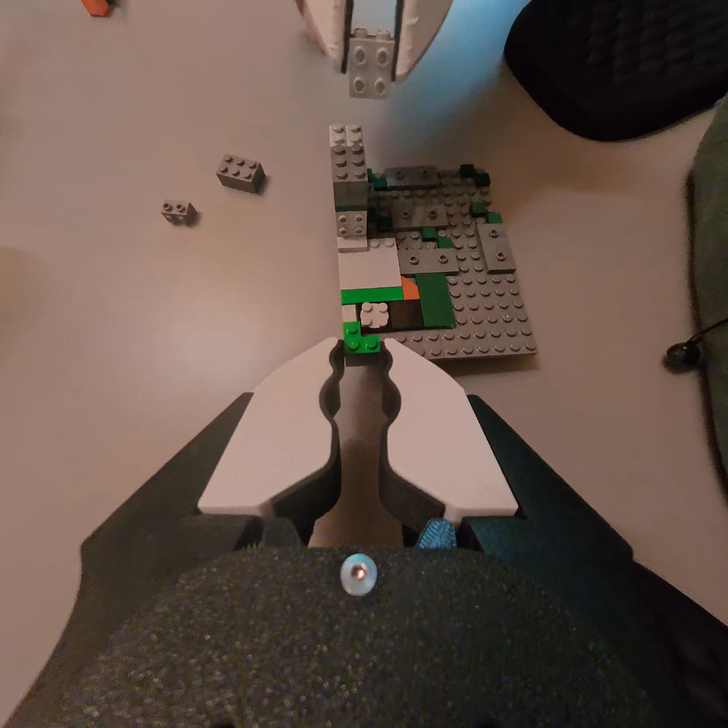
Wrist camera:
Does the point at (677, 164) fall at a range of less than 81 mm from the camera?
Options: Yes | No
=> No
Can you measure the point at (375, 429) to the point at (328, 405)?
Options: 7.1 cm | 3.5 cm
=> 7.1 cm
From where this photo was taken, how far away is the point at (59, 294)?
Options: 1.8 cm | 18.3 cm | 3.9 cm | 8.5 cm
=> 18.3 cm
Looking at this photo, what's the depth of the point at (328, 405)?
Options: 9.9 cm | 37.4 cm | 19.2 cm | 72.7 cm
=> 9.9 cm
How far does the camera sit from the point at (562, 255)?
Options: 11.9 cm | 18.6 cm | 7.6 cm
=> 18.6 cm
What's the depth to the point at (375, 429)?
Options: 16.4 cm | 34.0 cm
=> 16.4 cm
